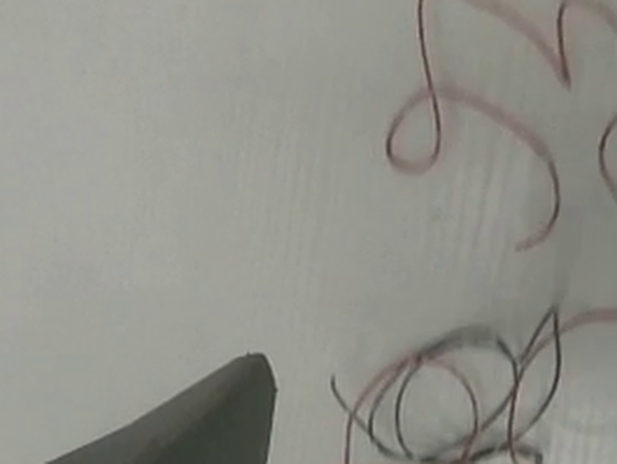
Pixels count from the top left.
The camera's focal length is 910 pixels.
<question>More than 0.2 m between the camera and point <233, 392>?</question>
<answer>No.</answer>
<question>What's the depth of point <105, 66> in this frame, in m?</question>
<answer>0.381 m.</answer>
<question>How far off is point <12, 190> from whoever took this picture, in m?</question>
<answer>0.400 m.</answer>
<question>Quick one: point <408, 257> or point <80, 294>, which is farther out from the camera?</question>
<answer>Point <80, 294>.</answer>
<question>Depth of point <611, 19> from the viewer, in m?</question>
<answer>0.309 m.</answer>
